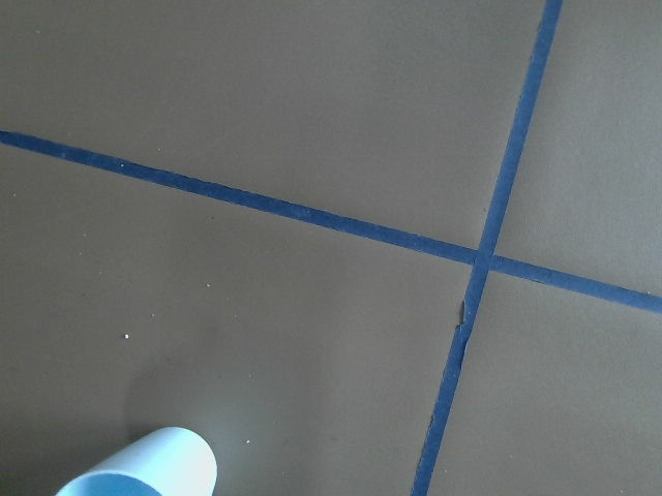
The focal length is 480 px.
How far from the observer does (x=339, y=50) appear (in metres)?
0.310

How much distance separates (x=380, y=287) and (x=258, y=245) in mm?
85

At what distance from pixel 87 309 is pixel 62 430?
0.086 m

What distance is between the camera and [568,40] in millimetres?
301

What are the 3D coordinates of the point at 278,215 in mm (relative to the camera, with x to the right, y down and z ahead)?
(-35, -20, 315)

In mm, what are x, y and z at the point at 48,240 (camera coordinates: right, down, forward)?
(-193, -4, 325)

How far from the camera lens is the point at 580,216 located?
0.304 meters

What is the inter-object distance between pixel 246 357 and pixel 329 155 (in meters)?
0.144

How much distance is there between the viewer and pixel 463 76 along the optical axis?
306 millimetres

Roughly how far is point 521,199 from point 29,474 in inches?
15.05

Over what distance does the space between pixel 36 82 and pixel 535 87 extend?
329 millimetres

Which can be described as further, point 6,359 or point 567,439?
point 6,359

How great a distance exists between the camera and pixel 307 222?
1.030ft

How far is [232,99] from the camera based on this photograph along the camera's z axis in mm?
315

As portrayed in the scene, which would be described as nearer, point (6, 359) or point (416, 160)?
point (416, 160)

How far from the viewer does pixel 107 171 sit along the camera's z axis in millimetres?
321

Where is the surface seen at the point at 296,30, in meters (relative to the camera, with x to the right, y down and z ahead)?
(-0.023, -0.141, 0.311)

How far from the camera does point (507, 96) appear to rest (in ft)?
0.999

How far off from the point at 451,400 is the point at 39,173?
0.315 meters

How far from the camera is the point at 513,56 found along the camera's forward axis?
304 mm

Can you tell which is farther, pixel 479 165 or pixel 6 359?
pixel 6 359
